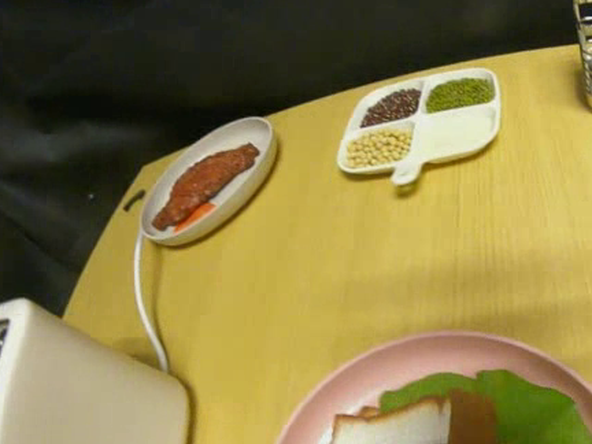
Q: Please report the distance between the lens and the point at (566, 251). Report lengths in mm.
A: 249
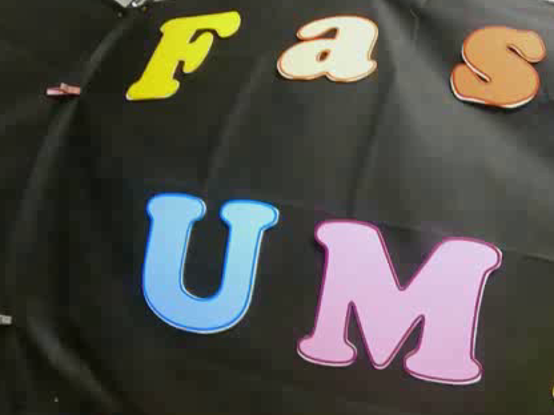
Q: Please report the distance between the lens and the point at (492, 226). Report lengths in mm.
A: 709
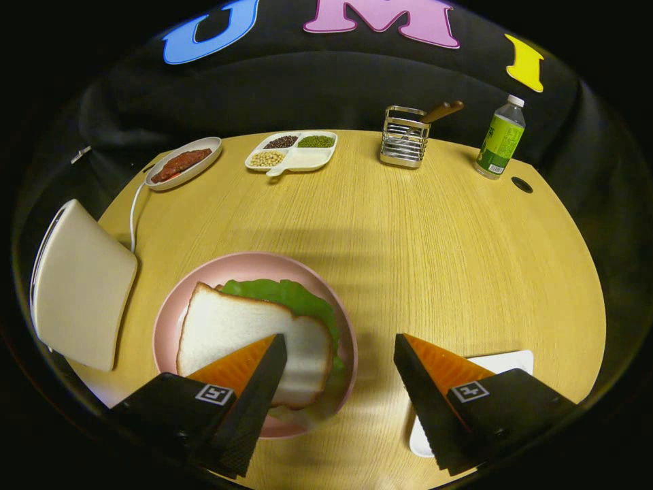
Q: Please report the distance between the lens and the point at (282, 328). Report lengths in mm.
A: 165
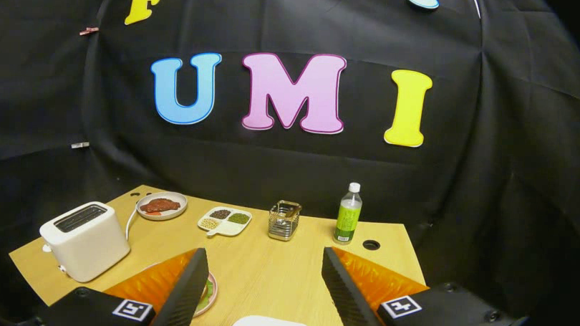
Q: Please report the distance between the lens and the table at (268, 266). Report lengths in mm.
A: 550
